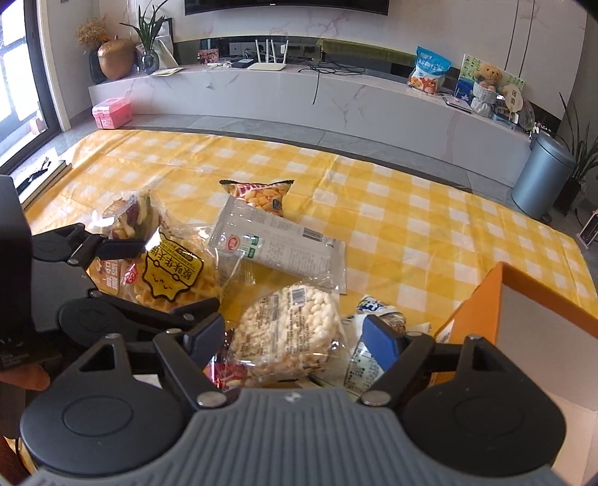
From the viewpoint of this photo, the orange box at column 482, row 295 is 0.147m away.
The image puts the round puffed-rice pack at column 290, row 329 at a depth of 0.179m.
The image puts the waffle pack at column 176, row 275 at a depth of 0.211m.
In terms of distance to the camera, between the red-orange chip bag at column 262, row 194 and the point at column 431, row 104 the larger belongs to the point at column 431, row 104.
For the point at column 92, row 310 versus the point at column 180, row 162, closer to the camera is the point at column 92, row 310.
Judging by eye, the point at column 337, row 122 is 1.309m from the camera.
